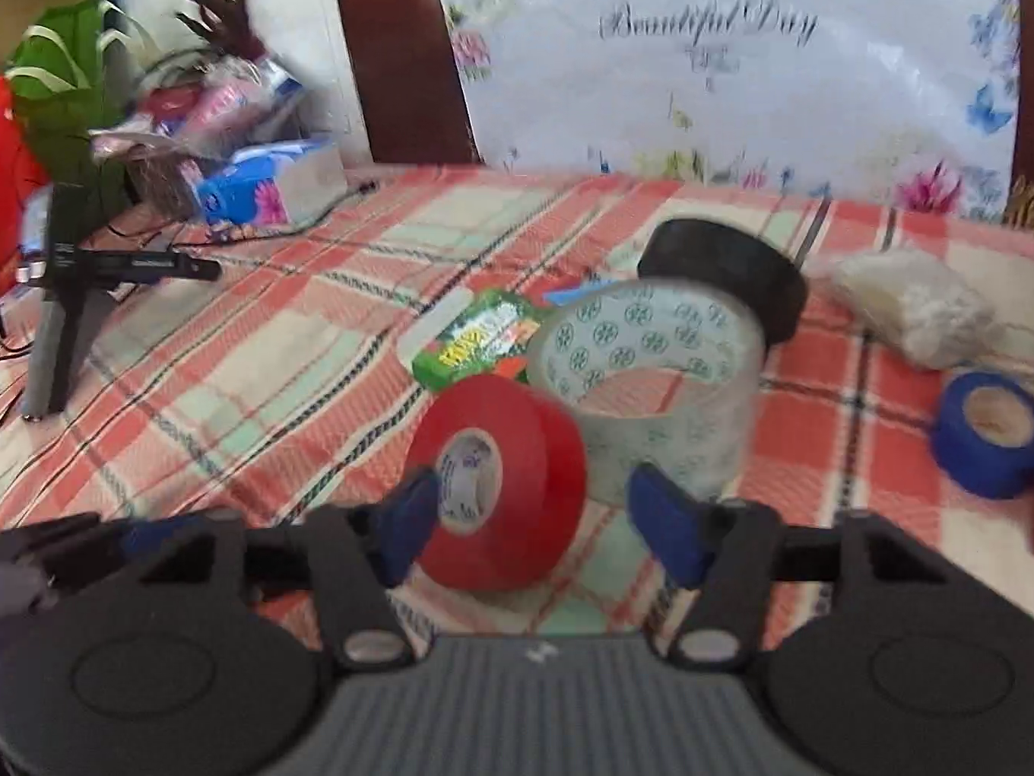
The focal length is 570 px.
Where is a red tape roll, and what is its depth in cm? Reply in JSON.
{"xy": [520, 485], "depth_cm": 16.2}
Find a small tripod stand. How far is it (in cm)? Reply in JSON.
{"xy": [71, 294], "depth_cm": 32.8}
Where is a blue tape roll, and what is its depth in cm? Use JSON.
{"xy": [991, 424], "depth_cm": 17.0}
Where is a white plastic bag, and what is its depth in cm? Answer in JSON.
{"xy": [908, 302], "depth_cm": 21.3}
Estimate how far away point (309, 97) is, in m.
0.644
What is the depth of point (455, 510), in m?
0.178
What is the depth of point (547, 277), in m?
0.330
